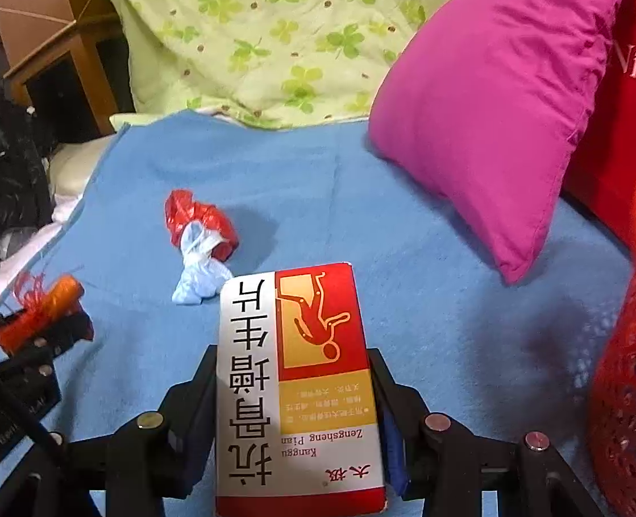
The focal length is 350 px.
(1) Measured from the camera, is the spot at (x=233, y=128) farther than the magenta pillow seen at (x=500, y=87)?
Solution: Yes.
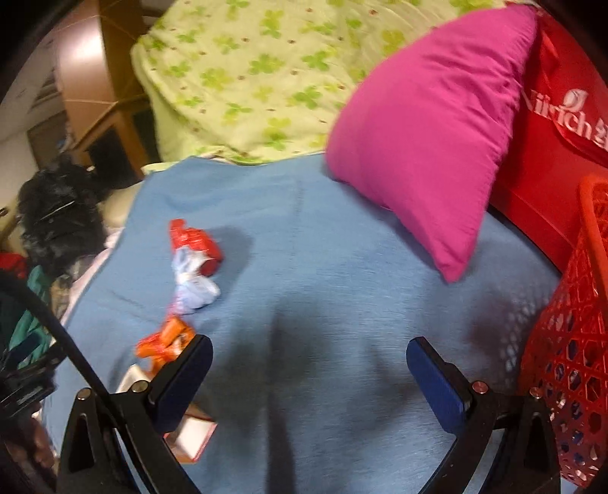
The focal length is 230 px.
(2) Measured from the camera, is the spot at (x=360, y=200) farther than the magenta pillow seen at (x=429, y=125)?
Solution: Yes.
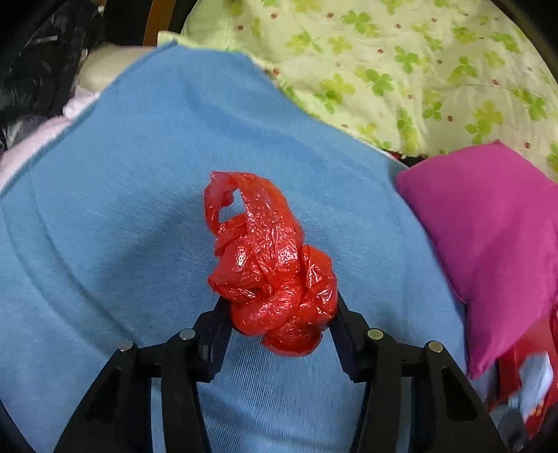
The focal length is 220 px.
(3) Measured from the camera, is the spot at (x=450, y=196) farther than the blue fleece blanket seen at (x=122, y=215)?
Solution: Yes.
